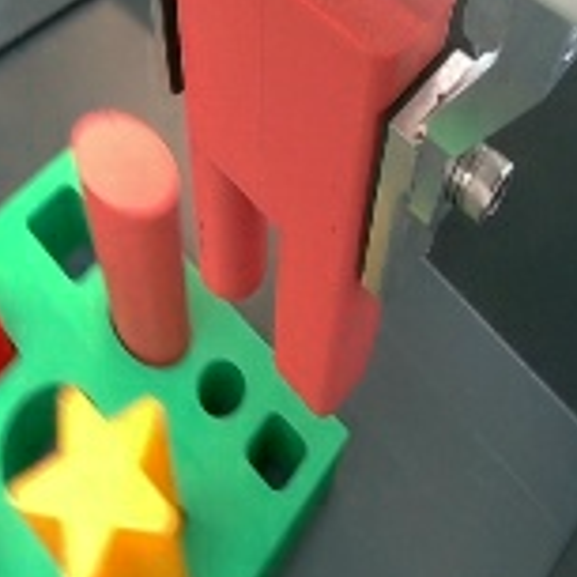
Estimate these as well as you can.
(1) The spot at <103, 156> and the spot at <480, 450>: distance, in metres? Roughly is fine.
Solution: I get 0.26 m.
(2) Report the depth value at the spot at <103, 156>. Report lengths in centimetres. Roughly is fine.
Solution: Somewhere near 25 cm.
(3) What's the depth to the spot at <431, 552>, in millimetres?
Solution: I'd estimate 346 mm.
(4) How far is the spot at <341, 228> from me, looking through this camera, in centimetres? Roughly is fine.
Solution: I'd estimate 13 cm.
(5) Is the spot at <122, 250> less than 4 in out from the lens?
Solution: No
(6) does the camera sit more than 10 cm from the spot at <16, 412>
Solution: Yes
